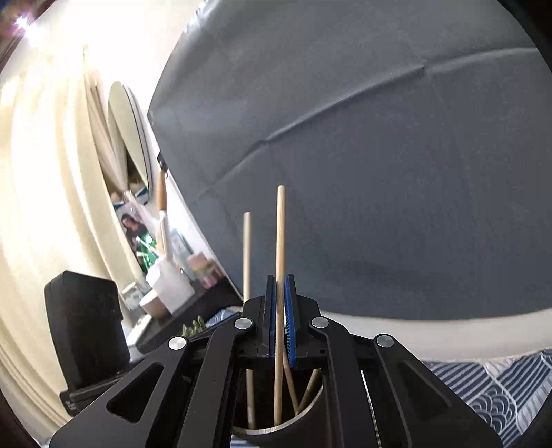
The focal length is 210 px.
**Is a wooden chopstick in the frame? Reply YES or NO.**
YES

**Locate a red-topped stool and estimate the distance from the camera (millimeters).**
red-topped stool not visible

